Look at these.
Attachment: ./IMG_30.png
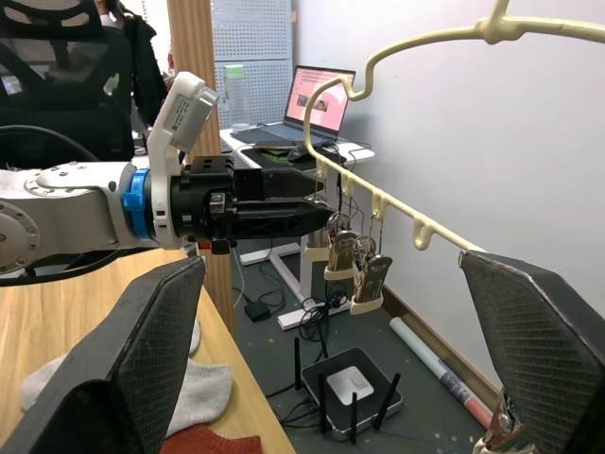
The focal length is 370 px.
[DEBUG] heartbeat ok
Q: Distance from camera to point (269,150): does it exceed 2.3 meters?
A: no
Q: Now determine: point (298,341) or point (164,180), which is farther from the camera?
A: point (298,341)
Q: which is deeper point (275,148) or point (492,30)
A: point (275,148)
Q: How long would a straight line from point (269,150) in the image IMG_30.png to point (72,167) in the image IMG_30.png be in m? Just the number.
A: 1.00
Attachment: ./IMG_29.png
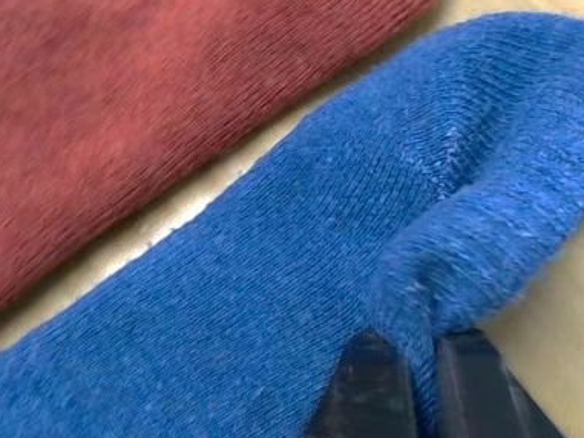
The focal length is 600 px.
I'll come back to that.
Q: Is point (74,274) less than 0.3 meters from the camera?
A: yes
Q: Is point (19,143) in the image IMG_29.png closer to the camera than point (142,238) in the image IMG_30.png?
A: yes
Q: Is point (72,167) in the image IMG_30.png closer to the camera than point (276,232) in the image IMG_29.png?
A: no
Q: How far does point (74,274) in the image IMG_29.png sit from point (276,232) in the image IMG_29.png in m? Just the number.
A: 0.04
